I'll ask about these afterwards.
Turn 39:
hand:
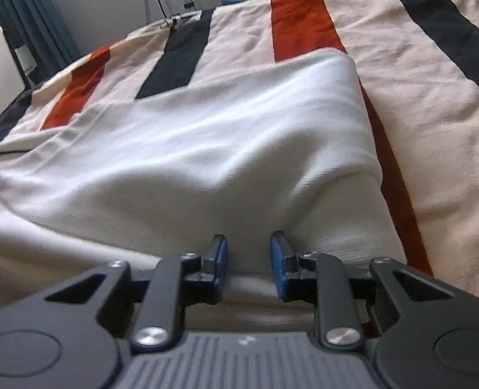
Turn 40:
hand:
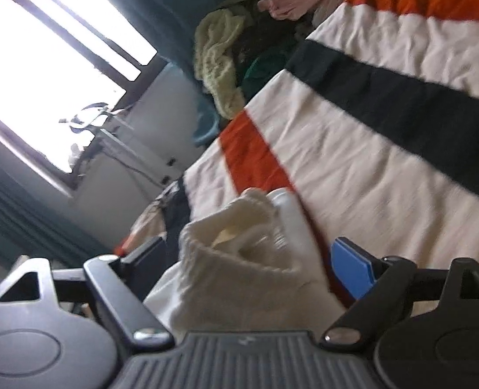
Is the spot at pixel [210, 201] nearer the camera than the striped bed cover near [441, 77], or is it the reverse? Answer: striped bed cover near [441, 77]
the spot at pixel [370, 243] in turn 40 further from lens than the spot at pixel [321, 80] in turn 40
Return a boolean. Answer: False
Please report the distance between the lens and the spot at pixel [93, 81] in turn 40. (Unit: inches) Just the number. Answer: 69.4
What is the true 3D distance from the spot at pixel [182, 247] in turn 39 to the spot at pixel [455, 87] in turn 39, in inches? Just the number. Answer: 10.9
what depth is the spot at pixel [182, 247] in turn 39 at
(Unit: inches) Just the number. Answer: 6.1
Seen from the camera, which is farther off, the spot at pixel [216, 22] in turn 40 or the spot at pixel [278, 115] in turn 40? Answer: spot at pixel [216, 22] in turn 40
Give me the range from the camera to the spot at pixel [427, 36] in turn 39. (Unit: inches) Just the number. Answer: 12.9
